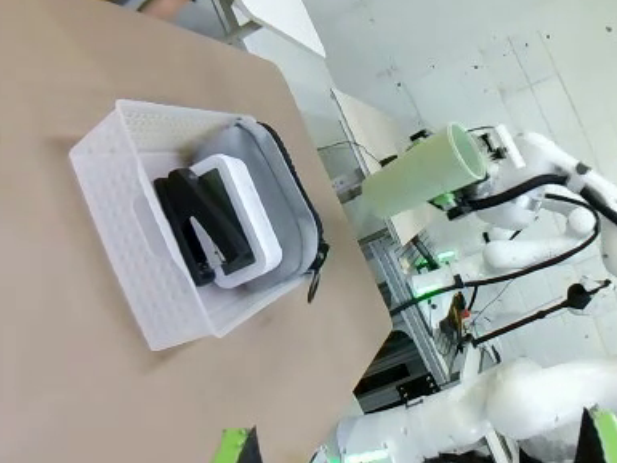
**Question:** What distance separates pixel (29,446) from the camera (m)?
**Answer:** about 0.335 m

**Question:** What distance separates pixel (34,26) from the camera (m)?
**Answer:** about 0.505 m

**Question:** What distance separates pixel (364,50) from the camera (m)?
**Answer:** about 3.533 m

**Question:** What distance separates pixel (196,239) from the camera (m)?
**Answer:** about 0.615 m

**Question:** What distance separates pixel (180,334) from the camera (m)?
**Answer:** about 0.479 m

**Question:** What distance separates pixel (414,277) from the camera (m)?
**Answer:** about 2.226 m

